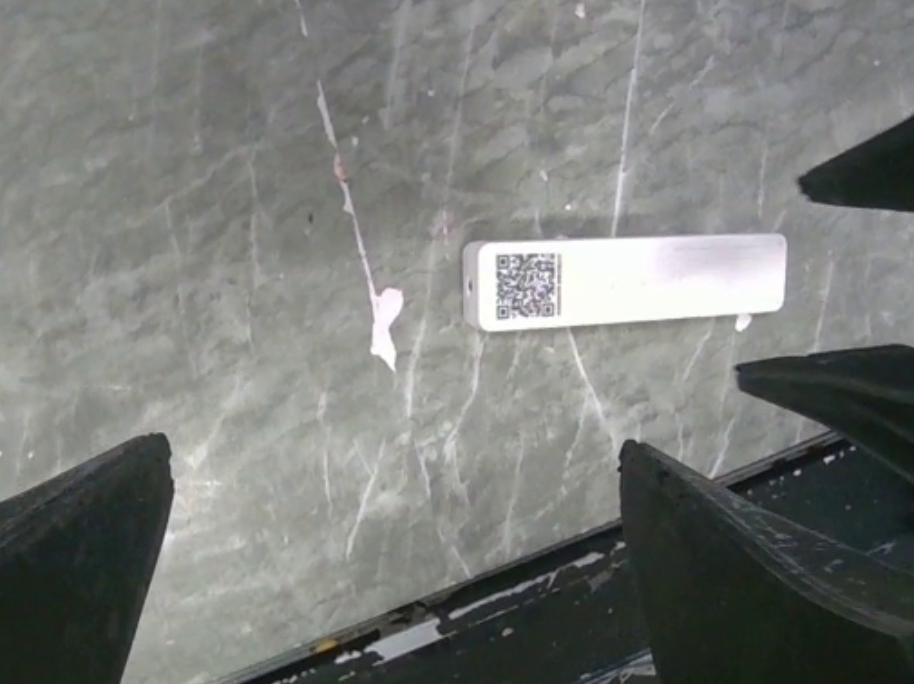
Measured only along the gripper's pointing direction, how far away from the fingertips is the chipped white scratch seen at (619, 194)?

Around 19.2 centimetres to go.

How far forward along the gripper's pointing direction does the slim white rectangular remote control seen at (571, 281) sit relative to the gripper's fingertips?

14.5 centimetres more.

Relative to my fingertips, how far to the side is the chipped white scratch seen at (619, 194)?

Something like 9.0 centimetres to the right.

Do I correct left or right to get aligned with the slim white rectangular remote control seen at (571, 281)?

Going by the photo, right.

